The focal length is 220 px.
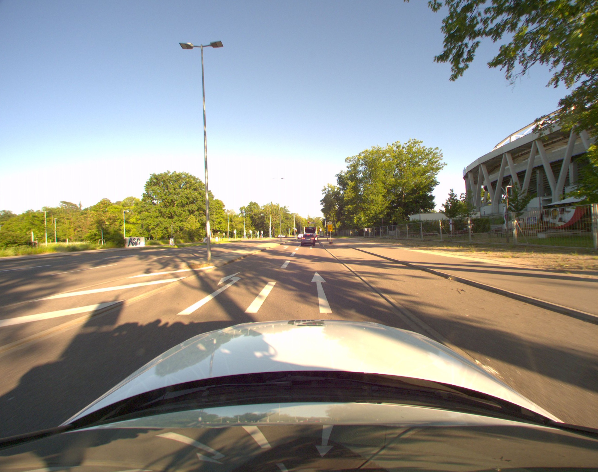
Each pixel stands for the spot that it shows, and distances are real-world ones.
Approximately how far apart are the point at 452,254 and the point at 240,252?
14.1 metres

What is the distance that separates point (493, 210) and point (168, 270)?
87.4m

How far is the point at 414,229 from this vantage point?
37.8 meters

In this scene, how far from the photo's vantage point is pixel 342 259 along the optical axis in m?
13.5

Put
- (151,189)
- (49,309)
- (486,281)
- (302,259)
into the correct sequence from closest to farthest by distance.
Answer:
(49,309)
(486,281)
(302,259)
(151,189)

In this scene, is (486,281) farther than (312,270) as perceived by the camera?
No

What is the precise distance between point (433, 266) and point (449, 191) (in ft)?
72.5

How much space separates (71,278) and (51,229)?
22920 millimetres

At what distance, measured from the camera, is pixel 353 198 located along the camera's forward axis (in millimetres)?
61575

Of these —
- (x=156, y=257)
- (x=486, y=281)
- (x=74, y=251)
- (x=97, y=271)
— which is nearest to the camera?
(x=486, y=281)

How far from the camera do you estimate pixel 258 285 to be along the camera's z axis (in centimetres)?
683

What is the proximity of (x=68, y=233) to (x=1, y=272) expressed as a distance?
6627cm

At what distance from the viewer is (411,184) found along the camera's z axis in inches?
2122

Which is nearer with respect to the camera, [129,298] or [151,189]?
[129,298]

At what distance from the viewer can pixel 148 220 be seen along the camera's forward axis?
55374 millimetres

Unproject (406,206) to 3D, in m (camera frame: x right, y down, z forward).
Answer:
(27.82, -7.49, 60.18)

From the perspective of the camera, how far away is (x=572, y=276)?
223 inches

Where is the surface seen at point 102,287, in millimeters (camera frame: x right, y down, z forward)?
(-6183, 1599, 6885)

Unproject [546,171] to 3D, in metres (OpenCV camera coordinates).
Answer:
(55.25, -14.09, 50.73)

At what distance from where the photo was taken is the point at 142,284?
7114mm

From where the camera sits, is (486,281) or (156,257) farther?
(156,257)

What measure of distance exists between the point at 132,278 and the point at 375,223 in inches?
2195

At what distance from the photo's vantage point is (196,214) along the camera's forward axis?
6161 cm
